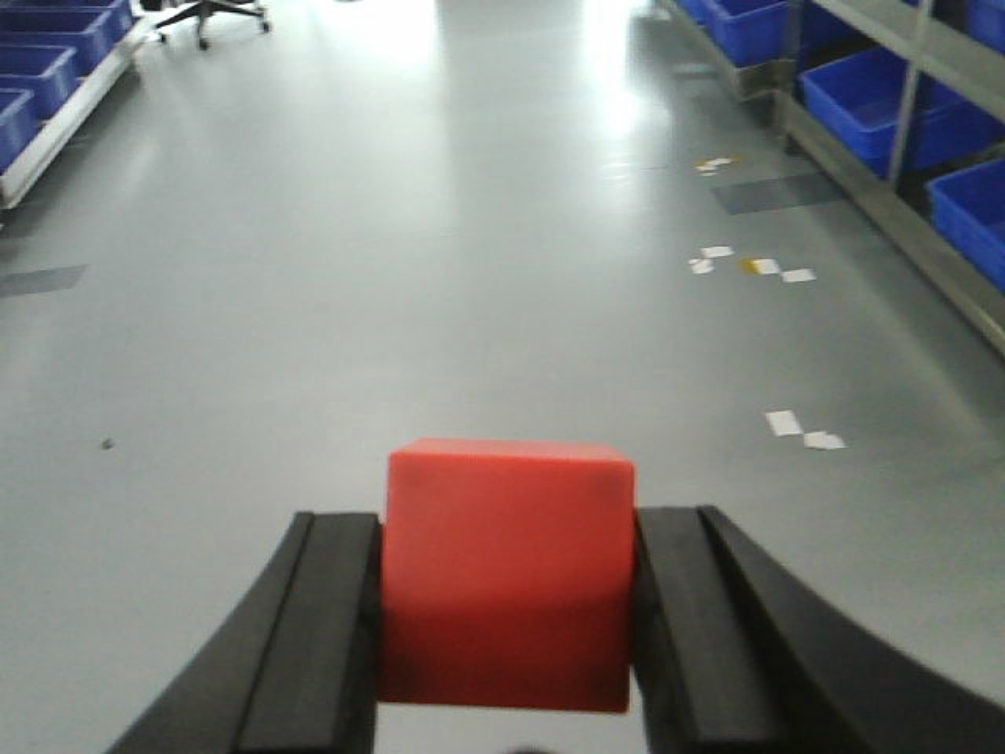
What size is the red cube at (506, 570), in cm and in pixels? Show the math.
Actual span ≈ 3.8 cm
Opposite edges: (501, 705), (512, 442)
Span in pixels = sqrt((512 - 501)^2 + (705 - 442)^2) = 263 px
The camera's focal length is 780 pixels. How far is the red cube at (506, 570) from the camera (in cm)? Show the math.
Distance = focal length * actual span / span in pixels = 780 * 3.8 / 263 = 11.3 cm
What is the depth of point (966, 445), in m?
1.427
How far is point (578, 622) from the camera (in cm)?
11.1
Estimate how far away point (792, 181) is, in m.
2.333
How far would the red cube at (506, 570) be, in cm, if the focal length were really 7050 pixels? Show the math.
Distance = focal length * actual span / span in pixels = 7050 * 3.8 / 263 = 101.9 cm
